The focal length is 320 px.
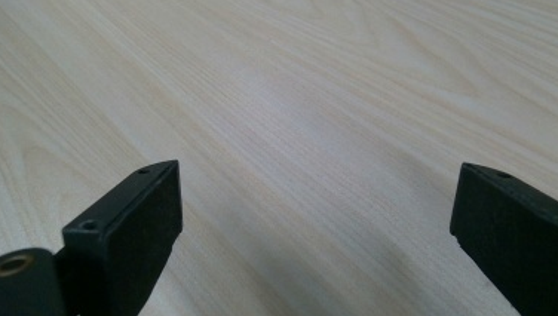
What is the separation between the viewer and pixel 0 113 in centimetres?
17.3

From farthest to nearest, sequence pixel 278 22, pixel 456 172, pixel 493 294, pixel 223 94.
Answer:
pixel 278 22 → pixel 223 94 → pixel 456 172 → pixel 493 294

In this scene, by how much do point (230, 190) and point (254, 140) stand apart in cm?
2.7

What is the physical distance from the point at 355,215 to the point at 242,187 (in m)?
0.049

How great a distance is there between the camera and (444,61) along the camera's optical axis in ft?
0.545

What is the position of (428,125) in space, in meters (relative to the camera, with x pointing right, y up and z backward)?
(0.070, 0.015, -0.149)

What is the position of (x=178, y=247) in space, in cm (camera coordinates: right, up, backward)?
(-4.0, -3.6, -13.1)

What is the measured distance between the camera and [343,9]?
19.0 cm

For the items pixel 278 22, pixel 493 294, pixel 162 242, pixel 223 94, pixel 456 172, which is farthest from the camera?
pixel 278 22

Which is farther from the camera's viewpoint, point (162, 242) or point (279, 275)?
point (279, 275)

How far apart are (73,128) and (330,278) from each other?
14.4 centimetres

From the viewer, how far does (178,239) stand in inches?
5.23

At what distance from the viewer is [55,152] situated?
0.518 feet

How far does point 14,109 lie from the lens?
0.568 feet

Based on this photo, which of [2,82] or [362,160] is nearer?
[362,160]

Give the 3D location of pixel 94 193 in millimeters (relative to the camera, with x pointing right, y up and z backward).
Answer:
(-83, -16, -146)

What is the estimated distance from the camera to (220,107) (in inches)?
6.41

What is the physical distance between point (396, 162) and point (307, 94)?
0.180 ft

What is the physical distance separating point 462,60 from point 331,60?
0.224ft

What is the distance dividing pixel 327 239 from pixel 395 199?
33 millimetres

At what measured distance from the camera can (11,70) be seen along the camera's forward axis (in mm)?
188

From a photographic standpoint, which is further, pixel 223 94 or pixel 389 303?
pixel 223 94

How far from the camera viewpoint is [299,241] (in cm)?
12.9
